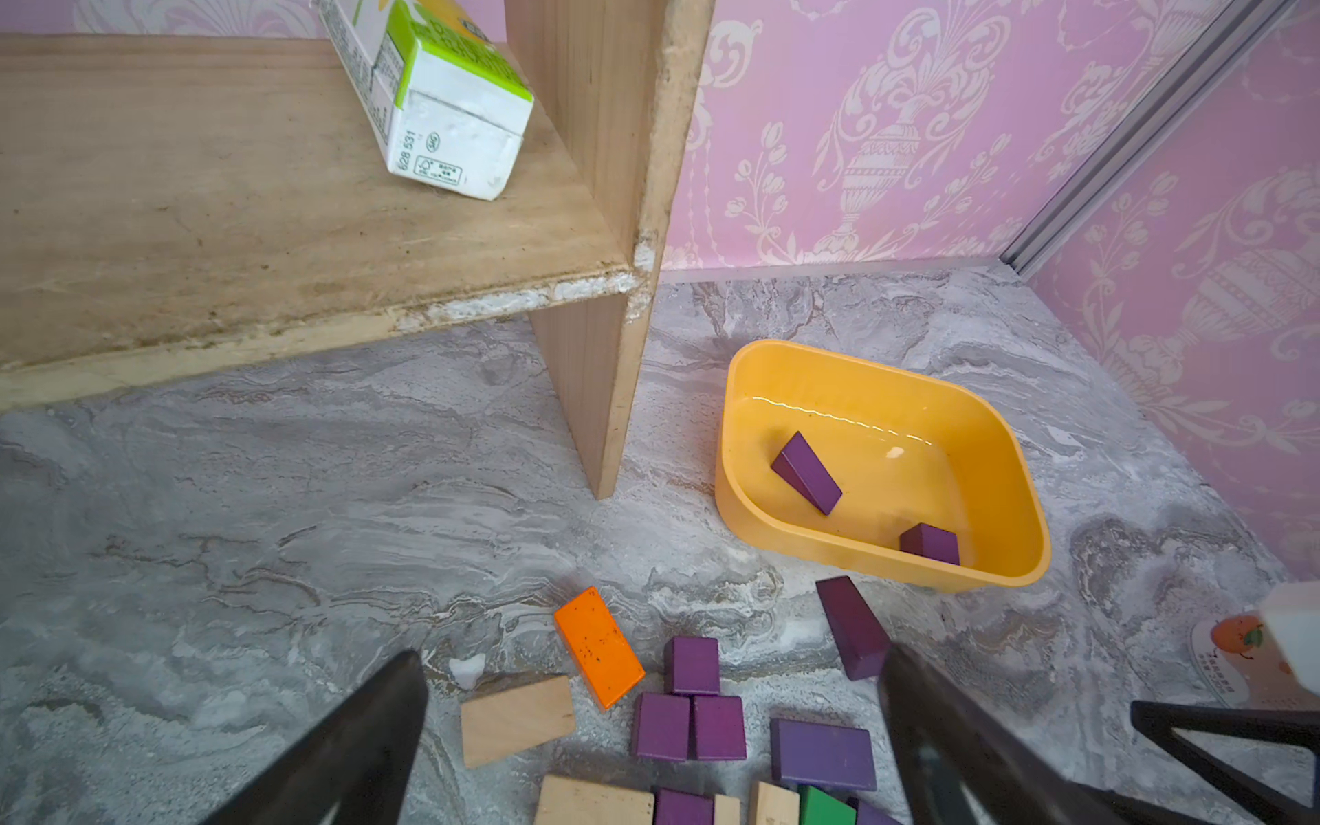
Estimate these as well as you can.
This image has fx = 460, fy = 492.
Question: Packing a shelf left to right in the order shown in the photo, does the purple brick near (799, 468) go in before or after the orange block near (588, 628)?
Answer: after

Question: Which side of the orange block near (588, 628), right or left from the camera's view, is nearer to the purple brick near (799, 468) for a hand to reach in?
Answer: right

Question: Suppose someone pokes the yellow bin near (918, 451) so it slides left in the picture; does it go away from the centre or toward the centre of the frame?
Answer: toward the centre

